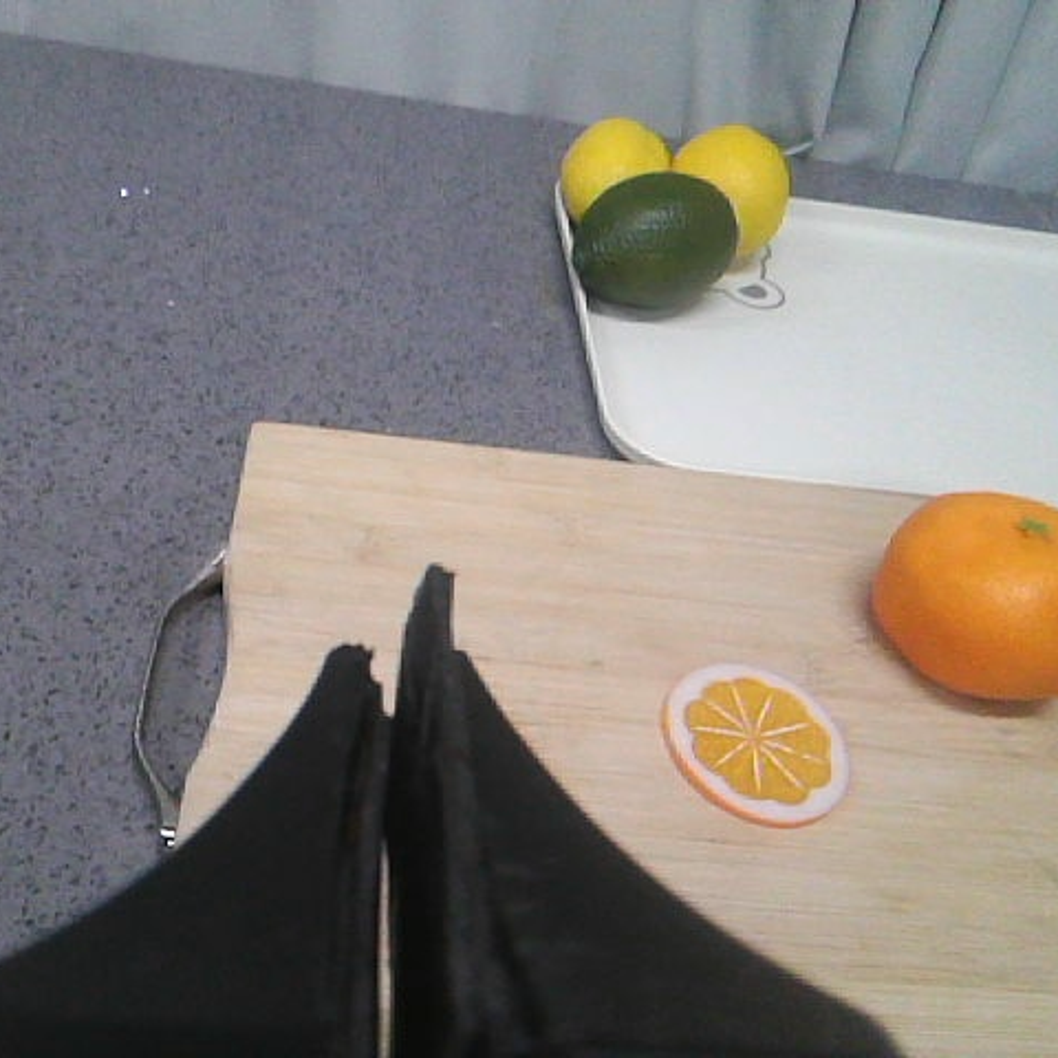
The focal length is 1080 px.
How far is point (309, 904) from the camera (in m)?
0.07
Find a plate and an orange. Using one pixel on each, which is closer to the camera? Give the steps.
Plate: at (889, 351), depth ≈ 55.1 cm
Orange: at (992, 583), depth ≈ 34.3 cm
Depths: 34.3 < 55.1
Closer to the camera: orange
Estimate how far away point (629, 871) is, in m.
0.07
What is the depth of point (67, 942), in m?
0.06
